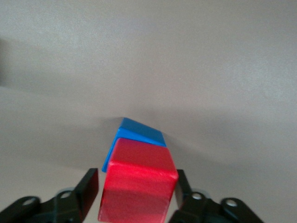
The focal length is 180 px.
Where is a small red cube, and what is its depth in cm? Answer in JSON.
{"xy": [138, 185], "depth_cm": 12.7}
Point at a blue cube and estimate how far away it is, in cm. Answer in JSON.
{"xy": [138, 135], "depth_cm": 17.7}
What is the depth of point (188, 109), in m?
0.22
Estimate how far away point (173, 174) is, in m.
0.13
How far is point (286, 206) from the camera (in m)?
0.25
